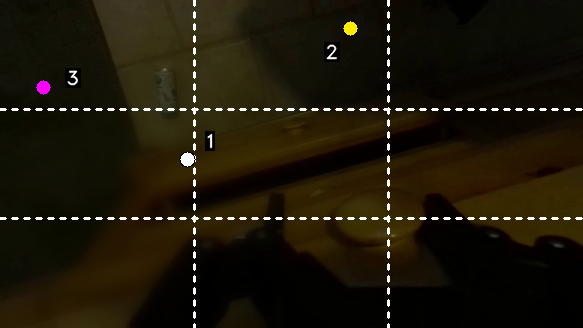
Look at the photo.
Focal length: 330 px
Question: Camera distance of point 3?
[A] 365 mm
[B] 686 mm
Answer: [B]

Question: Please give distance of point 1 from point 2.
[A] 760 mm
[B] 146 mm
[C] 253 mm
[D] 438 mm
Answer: [D]

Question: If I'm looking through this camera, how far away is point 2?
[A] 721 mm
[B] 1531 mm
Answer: [A]

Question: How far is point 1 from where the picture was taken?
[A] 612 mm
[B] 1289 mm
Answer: [A]

